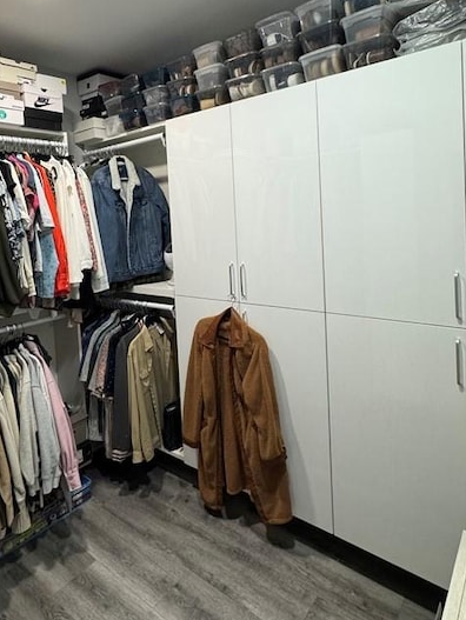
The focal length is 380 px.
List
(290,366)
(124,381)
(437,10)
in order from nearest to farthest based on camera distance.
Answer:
1. (437,10)
2. (290,366)
3. (124,381)

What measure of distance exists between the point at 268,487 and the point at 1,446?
1.28m

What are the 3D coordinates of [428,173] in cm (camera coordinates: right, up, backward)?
(73, 53, -143)

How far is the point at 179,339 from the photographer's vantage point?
2.34 meters

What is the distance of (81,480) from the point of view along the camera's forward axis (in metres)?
2.61

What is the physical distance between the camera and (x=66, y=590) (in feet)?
6.44

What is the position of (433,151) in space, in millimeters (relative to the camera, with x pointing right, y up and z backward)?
(740, 604, -1396)

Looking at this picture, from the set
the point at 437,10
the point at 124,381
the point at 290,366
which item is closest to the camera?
the point at 437,10

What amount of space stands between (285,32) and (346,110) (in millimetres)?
538

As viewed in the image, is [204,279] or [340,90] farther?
[204,279]

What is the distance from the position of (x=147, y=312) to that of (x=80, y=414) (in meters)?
0.85

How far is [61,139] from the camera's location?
212cm

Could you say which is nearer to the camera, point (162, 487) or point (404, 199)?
point (404, 199)

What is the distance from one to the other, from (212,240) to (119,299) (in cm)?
95

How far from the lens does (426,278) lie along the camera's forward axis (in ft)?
5.04

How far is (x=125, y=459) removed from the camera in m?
2.56

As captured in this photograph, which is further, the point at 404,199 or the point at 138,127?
the point at 138,127

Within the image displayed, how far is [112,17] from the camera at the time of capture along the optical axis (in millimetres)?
1719

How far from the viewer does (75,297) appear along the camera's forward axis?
2.19m

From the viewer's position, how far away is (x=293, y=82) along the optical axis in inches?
65.7

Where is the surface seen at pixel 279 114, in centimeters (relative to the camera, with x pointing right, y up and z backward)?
(22, 92, -167)

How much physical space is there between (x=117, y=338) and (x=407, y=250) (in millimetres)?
1698

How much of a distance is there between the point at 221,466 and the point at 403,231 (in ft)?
5.02
